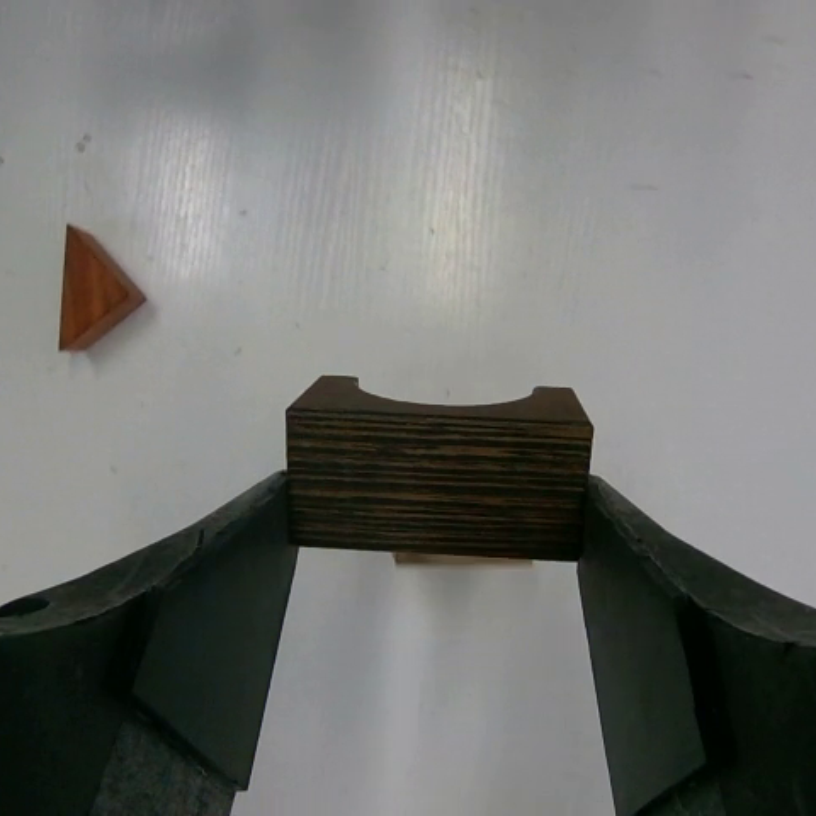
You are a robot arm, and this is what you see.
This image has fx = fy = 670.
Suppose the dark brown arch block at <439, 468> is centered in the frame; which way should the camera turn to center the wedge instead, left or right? left
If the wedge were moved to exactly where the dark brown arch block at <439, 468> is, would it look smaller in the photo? no
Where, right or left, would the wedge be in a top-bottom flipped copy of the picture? left
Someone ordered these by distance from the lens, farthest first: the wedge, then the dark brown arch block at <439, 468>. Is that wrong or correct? correct
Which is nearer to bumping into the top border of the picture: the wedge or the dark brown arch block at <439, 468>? the wedge
